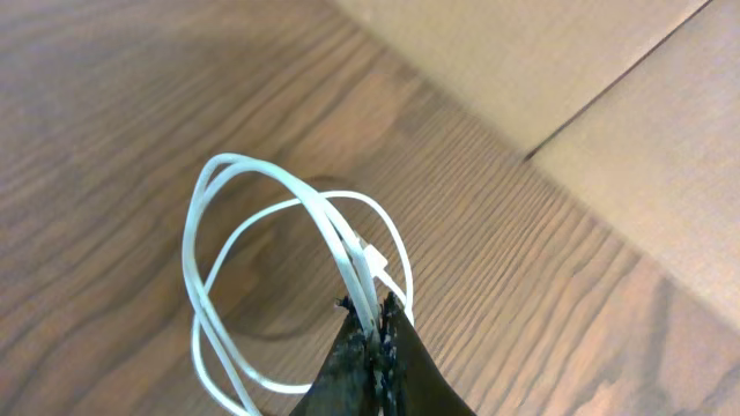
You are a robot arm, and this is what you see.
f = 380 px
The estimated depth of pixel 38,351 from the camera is 0.159 metres.
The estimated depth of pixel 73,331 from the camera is 0.164 metres.
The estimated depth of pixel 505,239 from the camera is 0.228 metres.
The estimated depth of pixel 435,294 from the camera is 0.205 metres.
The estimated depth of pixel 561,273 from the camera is 0.227 metres.
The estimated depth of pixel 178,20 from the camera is 0.244 metres.
